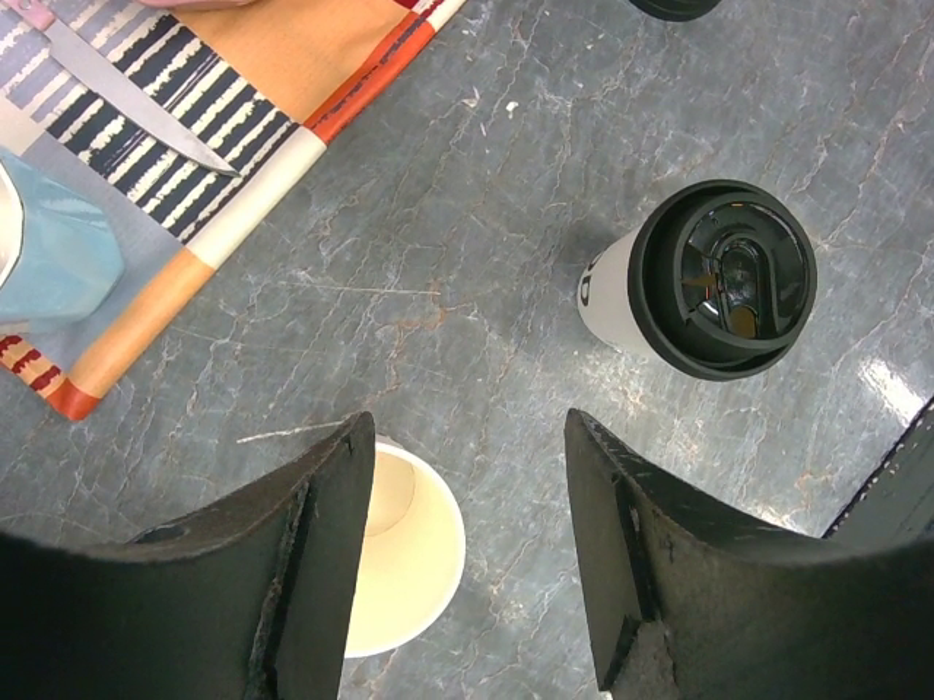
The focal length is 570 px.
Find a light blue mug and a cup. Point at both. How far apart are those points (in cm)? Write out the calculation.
Light blue mug: at (60, 251), depth ≈ 22.9 cm
Cup: at (708, 290), depth ≈ 23.8 cm
Difference in the image plane ≈ 26.6 cm
Depth difference = 23.8 - 22.9 = 0.9 cm
Straight-line distance = √(difference in the image plane² + depth difference²) = √(26.6² + 0.9²) = 26.6 cm
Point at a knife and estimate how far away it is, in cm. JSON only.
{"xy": [73, 51], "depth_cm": 30.2}
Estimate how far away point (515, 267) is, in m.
0.35
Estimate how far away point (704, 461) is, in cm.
37.6
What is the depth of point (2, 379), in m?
0.30
